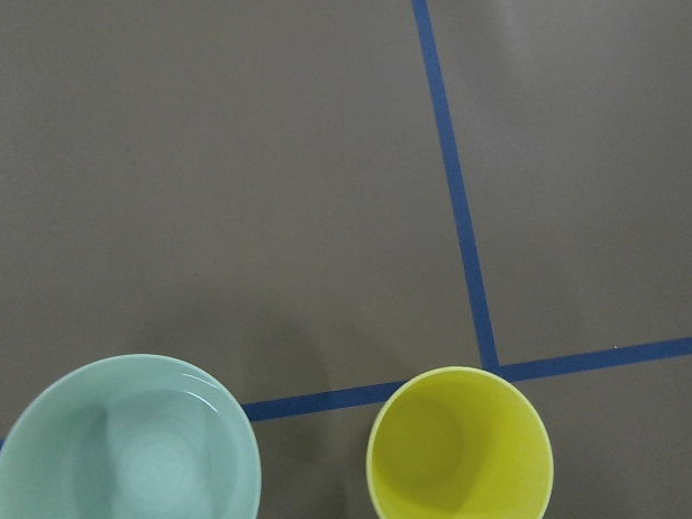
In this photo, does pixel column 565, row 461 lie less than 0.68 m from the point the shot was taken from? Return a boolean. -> true
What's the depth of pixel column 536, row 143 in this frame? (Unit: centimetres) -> 33.2 cm or so.
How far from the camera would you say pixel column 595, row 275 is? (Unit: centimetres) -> 31.4 cm from the camera.
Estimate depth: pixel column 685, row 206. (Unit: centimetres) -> I'd estimate 32.8 cm.
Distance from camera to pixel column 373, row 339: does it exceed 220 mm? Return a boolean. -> true
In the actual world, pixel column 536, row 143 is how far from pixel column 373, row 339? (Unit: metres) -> About 0.163 m apart.
